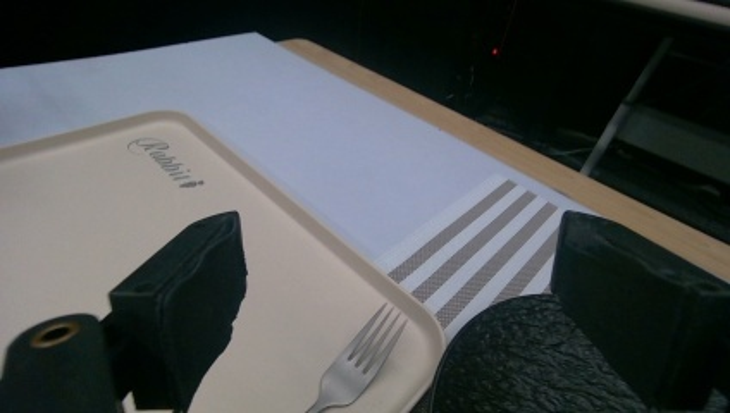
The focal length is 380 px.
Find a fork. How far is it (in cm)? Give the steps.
Position in the image: (355, 365)
Edges: (342, 353), (373, 378)
Span in pixels = √((373 - 342)² + (378 - 353)²) = 40 px
True span ≈ 2.3 cm
Distance from the camera = focal length · true span / span in pixels = 380 · 2.3 / 40 = 21.8 cm
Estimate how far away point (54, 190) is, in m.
0.304
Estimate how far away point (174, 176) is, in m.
0.334
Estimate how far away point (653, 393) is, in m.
0.064
